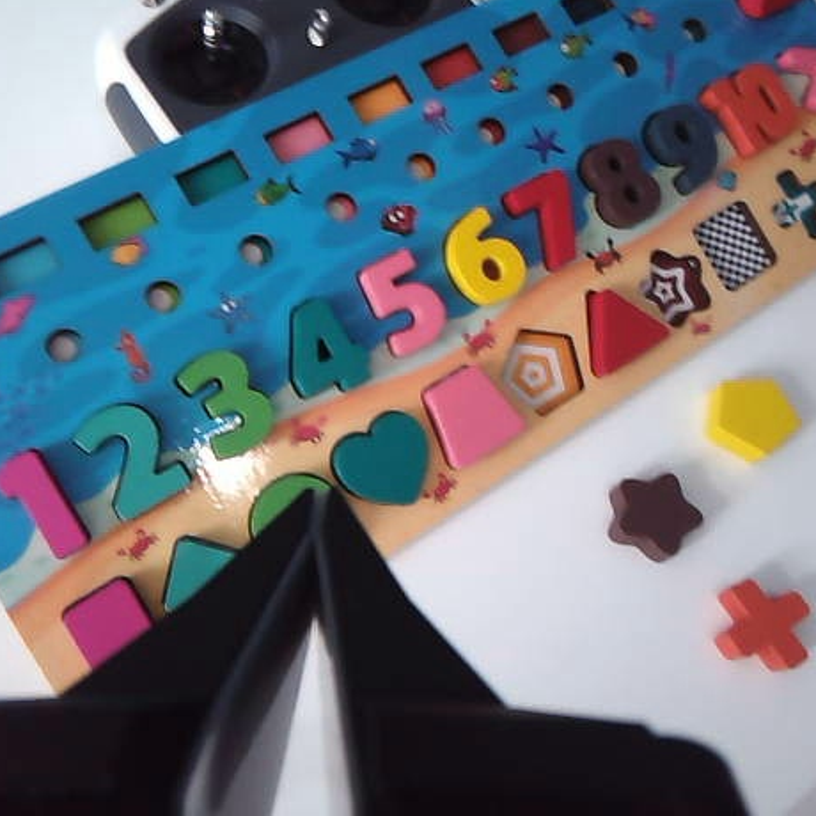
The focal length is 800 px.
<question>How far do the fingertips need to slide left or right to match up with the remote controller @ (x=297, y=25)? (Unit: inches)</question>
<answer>1.3 left</answer>
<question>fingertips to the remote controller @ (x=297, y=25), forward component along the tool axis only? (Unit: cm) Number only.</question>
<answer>26.9</answer>
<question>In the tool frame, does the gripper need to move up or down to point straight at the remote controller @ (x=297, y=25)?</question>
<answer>up</answer>
